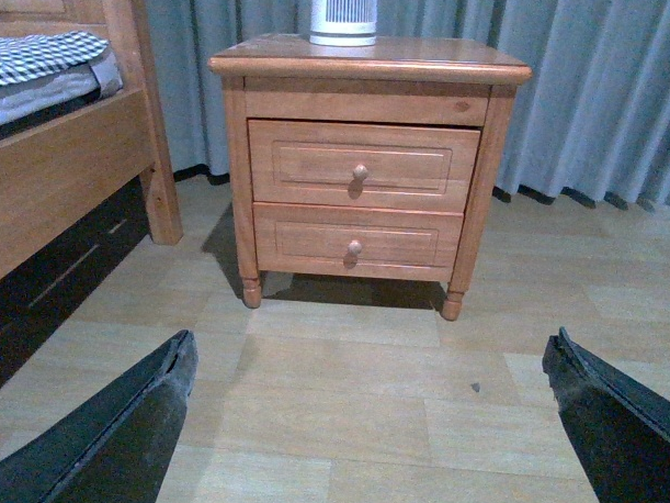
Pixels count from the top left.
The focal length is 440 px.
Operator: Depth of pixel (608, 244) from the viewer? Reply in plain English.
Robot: Around 45.3 inches.
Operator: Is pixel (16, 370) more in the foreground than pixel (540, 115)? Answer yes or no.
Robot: Yes.
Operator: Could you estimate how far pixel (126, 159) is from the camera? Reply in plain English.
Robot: I'd estimate 32.8 inches.
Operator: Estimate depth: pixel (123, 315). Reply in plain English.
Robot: It's roughly 33.9 inches from the lens.
